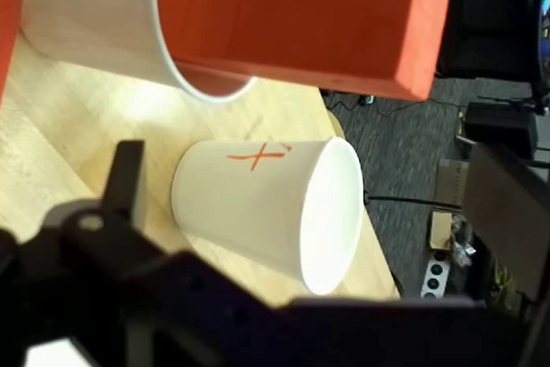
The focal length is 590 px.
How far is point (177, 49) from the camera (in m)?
0.208
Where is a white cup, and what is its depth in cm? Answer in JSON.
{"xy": [265, 196], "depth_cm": 30.0}
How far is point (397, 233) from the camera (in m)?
4.489
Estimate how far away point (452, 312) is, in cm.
9.4
